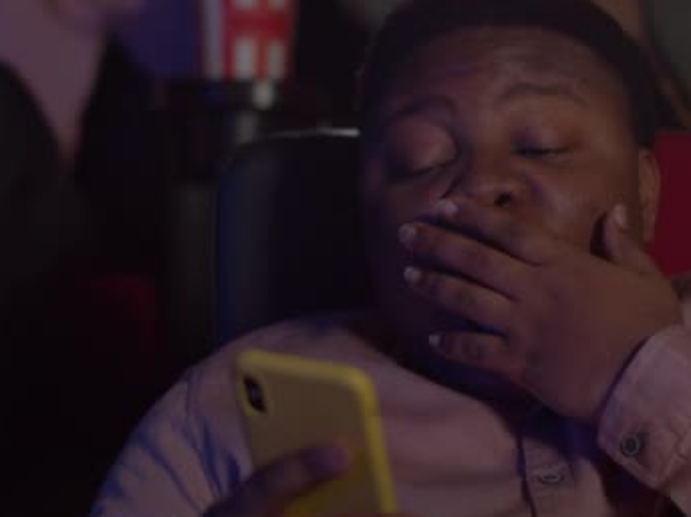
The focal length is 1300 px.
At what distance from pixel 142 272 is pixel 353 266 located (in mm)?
1300

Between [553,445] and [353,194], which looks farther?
[353,194]

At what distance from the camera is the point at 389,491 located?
62 cm

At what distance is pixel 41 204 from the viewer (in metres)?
2.03

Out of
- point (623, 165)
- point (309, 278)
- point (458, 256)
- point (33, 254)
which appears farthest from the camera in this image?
point (33, 254)

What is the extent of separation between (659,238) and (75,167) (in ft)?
4.92

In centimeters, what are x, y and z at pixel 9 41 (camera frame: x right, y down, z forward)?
(-60, -39, 235)

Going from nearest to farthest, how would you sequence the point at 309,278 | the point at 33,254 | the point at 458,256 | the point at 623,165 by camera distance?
1. the point at 458,256
2. the point at 623,165
3. the point at 309,278
4. the point at 33,254

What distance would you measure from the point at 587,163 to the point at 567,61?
100 mm

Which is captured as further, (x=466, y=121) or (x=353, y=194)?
(x=353, y=194)

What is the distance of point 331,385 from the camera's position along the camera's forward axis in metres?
0.61

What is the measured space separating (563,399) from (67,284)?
4.48ft

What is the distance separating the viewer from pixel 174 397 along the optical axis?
1.03 m

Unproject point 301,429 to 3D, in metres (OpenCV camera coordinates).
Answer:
(-0.02, 0.08, 0.64)

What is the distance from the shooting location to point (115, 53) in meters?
2.49

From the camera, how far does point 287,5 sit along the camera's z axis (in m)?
2.13

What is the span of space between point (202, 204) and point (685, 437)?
50.3 inches

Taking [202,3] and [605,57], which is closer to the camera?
[605,57]

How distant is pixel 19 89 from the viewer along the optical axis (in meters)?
2.00

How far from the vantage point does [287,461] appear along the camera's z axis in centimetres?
63

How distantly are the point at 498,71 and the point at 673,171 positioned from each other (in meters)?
0.29

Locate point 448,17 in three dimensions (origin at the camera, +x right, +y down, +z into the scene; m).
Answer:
(0.09, -0.21, 1.11)

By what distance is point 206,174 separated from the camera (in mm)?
1999
